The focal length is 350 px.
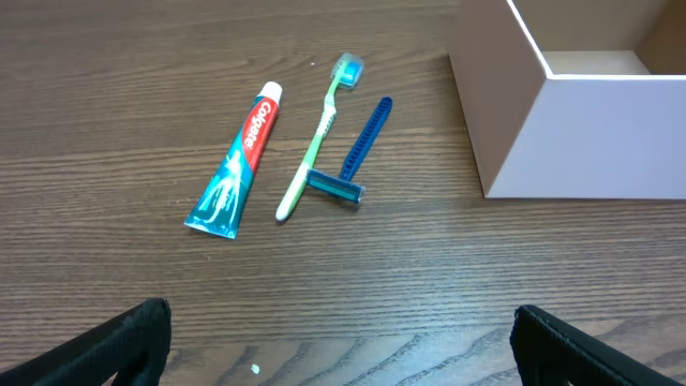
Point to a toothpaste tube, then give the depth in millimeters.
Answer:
(236, 163), 254 millimeters

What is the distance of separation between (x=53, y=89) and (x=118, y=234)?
0.209 meters

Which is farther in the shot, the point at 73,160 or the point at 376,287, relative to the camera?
the point at 73,160

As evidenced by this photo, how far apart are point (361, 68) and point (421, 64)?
6.2cm

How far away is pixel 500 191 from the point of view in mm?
242

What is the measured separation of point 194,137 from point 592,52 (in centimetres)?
39.4

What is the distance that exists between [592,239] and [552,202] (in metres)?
0.034

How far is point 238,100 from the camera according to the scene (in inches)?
12.63

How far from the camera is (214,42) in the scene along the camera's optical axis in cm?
38.0

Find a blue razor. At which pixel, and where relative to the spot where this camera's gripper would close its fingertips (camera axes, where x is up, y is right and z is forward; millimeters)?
(353, 160), offset (59, 7, 170)

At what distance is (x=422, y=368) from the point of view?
0.186 m

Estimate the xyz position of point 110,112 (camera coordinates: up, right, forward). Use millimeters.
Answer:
(75, -214, 316)

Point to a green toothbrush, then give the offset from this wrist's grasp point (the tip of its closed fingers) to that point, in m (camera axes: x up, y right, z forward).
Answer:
(318, 139), offset (0.077, -0.020, 0.186)

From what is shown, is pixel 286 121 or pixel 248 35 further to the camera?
pixel 248 35

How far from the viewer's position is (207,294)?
0.212 meters

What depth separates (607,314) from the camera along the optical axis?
0.200m

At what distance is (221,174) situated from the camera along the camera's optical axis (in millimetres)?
250

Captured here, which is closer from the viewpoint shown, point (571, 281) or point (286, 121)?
point (571, 281)

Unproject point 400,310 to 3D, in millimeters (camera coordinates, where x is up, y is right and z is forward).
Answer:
(-68, 32, 204)

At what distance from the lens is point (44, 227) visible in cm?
24.4
